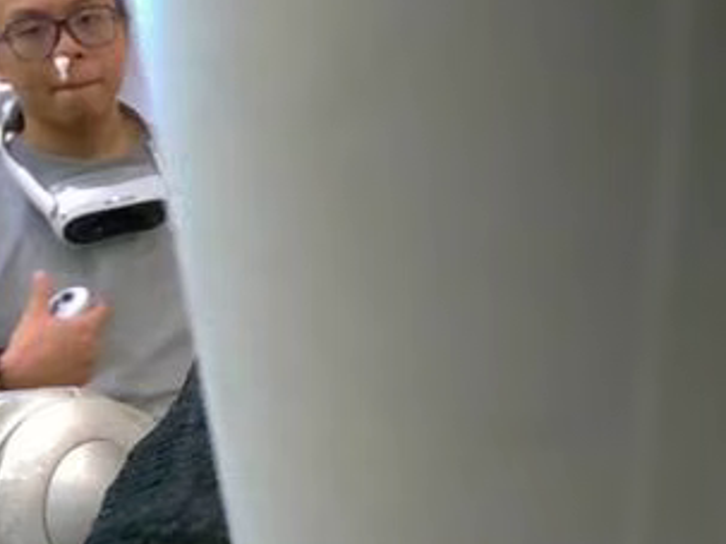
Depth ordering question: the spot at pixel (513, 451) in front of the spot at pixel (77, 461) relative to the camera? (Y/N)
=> Y.
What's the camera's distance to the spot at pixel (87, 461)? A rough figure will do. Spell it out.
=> Ten inches.
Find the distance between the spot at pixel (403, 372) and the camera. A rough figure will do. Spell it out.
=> Two inches.
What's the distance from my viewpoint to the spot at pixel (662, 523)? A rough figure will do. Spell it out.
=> Two inches.
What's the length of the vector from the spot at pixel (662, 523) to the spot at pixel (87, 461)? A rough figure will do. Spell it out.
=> Eight inches.
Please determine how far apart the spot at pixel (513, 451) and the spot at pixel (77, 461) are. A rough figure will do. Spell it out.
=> Eight inches.
